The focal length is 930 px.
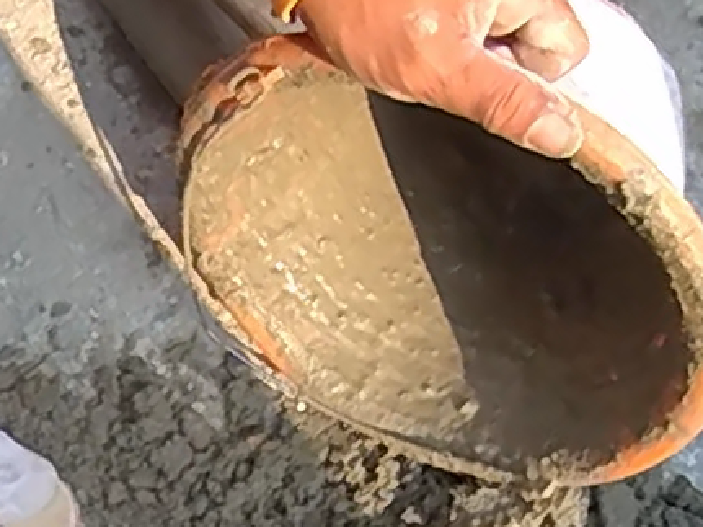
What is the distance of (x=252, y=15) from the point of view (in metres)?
0.521

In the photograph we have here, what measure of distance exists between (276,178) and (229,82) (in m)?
0.112

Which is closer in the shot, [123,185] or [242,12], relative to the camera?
[242,12]

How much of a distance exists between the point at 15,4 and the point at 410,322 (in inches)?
13.50

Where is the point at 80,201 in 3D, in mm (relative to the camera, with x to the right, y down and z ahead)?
(-167, -38, 577)

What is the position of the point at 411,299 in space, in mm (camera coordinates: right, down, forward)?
(35, 21, 538)

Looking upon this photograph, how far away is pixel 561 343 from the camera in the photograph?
1.646ft

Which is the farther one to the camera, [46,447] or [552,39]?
[46,447]

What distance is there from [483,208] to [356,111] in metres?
0.101

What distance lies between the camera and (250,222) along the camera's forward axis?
0.488 meters

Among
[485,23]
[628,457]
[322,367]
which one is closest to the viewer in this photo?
[485,23]

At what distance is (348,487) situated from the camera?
504 mm

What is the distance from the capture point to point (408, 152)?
1.806ft

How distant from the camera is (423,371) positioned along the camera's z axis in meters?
0.520

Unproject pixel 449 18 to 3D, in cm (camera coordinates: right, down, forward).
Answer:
(3.2, -8.1, 30.3)

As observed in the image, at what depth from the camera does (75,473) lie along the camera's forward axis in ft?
1.695

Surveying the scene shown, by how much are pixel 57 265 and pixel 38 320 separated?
3.5 cm

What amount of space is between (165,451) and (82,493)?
5.1 cm

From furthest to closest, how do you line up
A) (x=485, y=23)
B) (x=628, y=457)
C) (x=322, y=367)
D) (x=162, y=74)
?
(x=162, y=74) → (x=322, y=367) → (x=628, y=457) → (x=485, y=23)

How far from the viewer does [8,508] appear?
0.489m

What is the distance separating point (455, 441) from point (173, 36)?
0.996 ft

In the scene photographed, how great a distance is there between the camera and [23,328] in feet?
1.793

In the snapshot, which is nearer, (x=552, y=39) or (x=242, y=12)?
(x=552, y=39)
